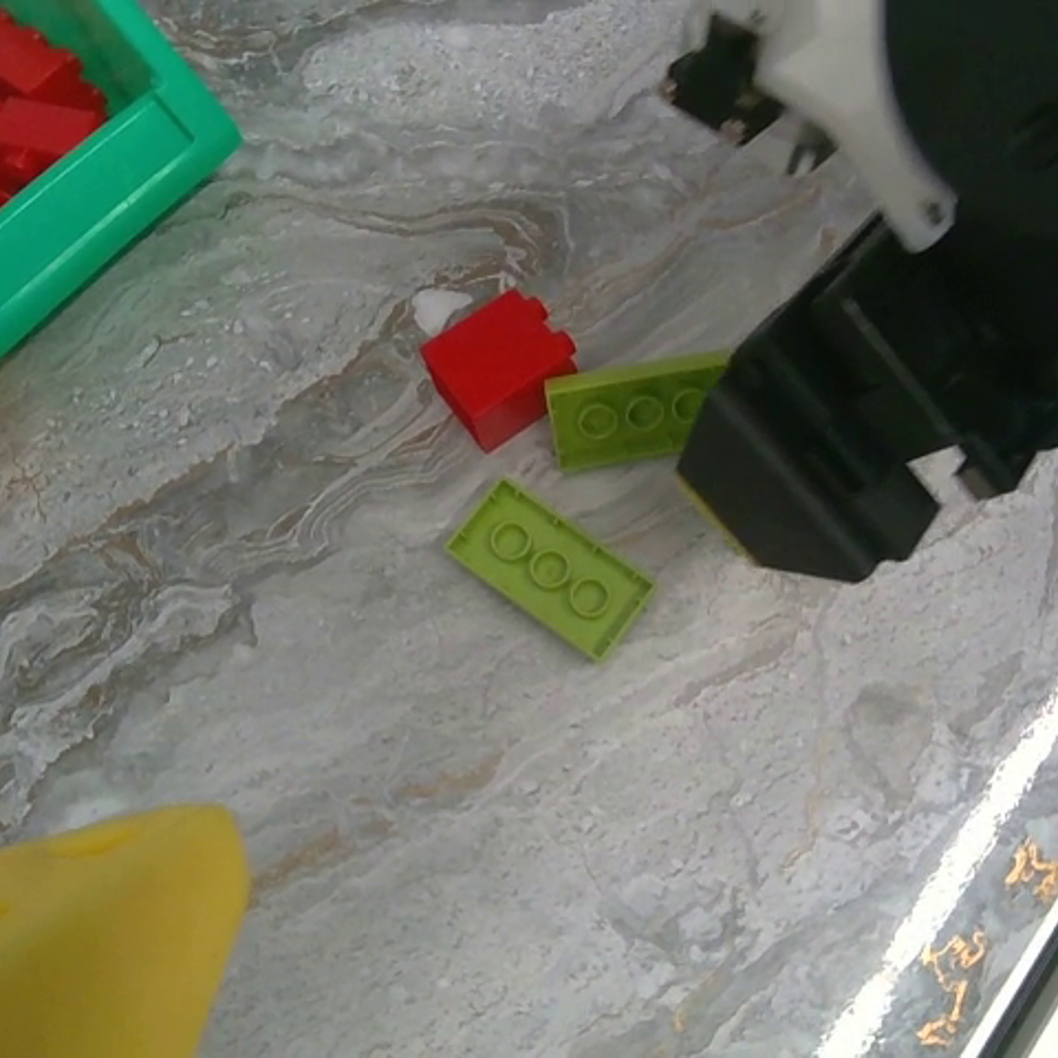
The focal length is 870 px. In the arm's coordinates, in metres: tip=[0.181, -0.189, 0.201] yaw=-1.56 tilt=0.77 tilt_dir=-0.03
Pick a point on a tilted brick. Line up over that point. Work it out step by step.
Tilted brick: pixel (631, 413)
Spot straight below the gripper: (650, 830)
Error right in the image ≈ -0.007 m
Error up in the image ≈ 0.133 m
Image right, in the arm's axes = (cos(yaw), sin(yaw)) = (cos(-1.56), sin(-1.56)) = (0.011, -1.000)
Image up, in the arm's axes = (-sin(yaw), cos(yaw)) = (1.000, 0.011)
Move = error right · image right + error up · image up = -0.007 · (0.011, -1.000) + 0.133 · (1.000, 0.011) = (0.133, 0.008) m
Target = tip + move = (0.181, -0.189) + (0.133, 0.008) = (0.314, -0.181) m
Length of the move = √(0.133² + 0.008²) = 0.133 m
Lined up before moving (within 0.02 m)? 0.133 ≥ 0.02, so no
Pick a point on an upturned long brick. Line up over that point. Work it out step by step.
Upturned long brick: pixel (549, 567)
Spot straight below the gripper: (650, 830)
Error right in the image ≈ -0.033 m
Error up in the image ≈ 0.082 m
Image right, in the arm's axes = (cos(yaw), sin(yaw)) = (cos(-1.56), sin(-1.56)) = (0.011, -1.000)
Image up, in the arm's axes = (-sin(yaw), cos(yaw)) = (1.000, 0.011)
Move = error right · image right + error up · image up = -0.033 · (0.011, -1.000) + 0.082 · (1.000, 0.011) = (0.082, 0.034) m
Target = tip + move = (0.181, -0.189) + (0.082, 0.034) = (0.263, -0.155) m
Length of the move = √(0.082² + 0.034²) = 0.089 m
Lined up before moving (within 0.02 m)? 0.089 ≥ 0.02, so no
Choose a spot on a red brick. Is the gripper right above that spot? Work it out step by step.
Red brick: pixel (499, 364)
Spot straight below the gripper: (650, 830)
Error right in the image ≈ -0.049 m
Error up in the image ≈ 0.144 m
Image right, in the arm's axes = (cos(yaw), sin(yaw)) = (cos(-1.56), sin(-1.56)) = (0.011, -1.000)
Image up, in the arm's axes = (-sin(yaw), cos(yaw)) = (1.000, 0.011)
Move = error right · image right + error up · image up = -0.049 · (0.011, -1.000) + 0.144 · (1.000, 0.011) = (0.143, 0.051) m
Target = tip + move = (0.181, -0.189) + (0.143, 0.051) = (0.324, -0.138) m
Length of the move = √(0.143² + 0.051²) = 0.152 m
Lined up (within 0.02 m)? 0.152 ≥ 0.02, so no
